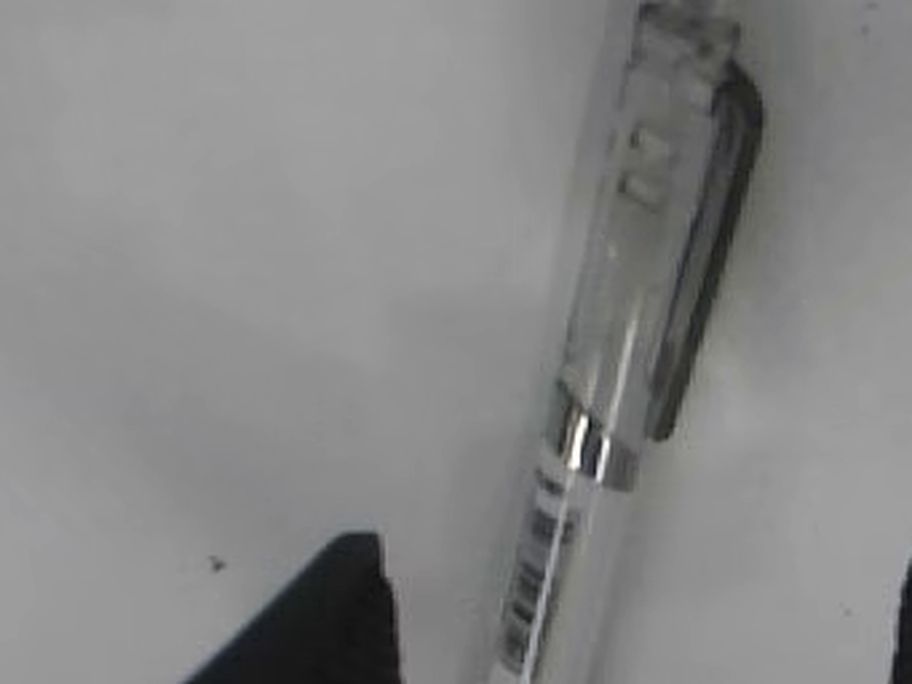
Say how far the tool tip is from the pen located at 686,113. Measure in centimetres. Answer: About 4.6 centimetres
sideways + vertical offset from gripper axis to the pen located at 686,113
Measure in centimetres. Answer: Right by 0.5 centimetres, up by 3.4 centimetres
